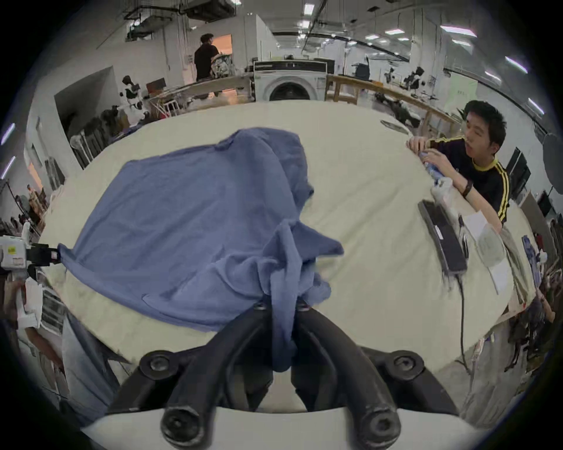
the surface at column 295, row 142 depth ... 0.378 m
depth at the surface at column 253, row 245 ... 0.229 m
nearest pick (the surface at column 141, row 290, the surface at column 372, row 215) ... the surface at column 141, row 290
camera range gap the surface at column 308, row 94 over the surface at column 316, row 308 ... 0.948 m
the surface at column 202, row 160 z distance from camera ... 0.377 m
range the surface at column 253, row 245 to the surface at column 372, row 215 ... 0.200 m
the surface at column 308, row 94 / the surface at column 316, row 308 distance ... 1.545 m
